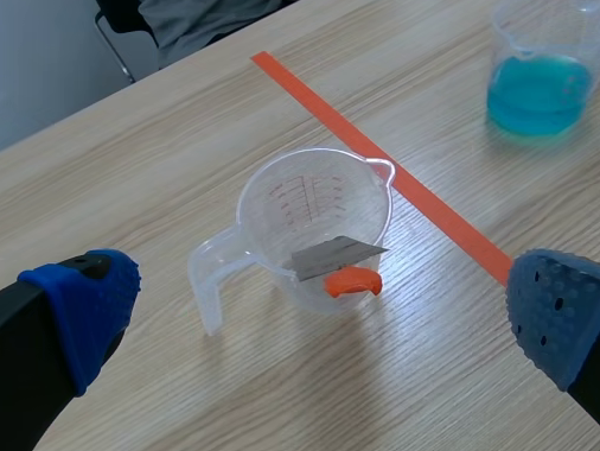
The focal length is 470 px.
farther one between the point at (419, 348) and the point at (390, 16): The point at (390, 16)
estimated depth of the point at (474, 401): 28 cm
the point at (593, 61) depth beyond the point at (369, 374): 5 cm
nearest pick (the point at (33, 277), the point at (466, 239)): The point at (33, 277)
